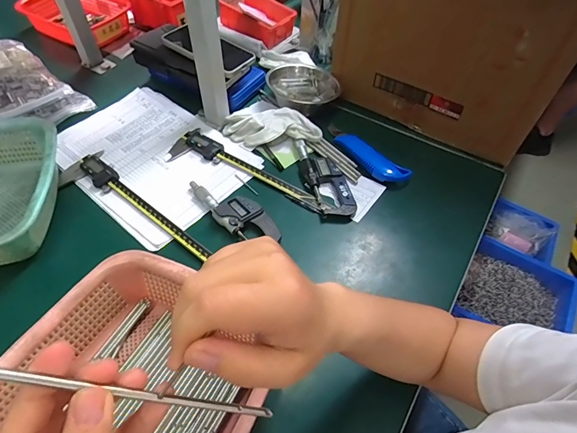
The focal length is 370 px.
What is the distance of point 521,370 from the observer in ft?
0.863

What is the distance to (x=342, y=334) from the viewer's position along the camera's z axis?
233 millimetres

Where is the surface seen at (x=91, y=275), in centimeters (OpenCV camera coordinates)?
(-20.1, 6.1, 37.8)

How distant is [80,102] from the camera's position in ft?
2.042

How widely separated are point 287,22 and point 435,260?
55.1 cm

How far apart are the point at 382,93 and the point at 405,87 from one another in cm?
4.0

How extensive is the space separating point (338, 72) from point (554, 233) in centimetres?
97.2

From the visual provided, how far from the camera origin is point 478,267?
1.081 m

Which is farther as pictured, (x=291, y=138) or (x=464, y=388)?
(x=291, y=138)

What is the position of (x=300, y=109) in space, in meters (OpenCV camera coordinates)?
(0.020, -0.170, 0.590)

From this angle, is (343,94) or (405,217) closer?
(405,217)

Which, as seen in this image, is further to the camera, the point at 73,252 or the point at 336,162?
the point at 336,162

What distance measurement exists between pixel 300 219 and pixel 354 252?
85mm

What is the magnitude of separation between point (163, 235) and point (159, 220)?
0.086 ft

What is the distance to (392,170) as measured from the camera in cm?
54.0

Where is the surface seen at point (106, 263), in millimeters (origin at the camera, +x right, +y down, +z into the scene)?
(-190, 49, 387)

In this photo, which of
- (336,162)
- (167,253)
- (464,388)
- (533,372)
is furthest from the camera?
(336,162)

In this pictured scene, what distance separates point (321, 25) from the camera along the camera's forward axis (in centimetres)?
69.1

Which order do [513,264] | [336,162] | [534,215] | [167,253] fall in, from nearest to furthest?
[167,253], [336,162], [513,264], [534,215]

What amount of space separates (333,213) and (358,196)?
0.051 meters

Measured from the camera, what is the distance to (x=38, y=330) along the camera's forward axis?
0.345 m

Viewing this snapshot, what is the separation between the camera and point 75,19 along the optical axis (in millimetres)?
635

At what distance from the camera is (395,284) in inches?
18.19
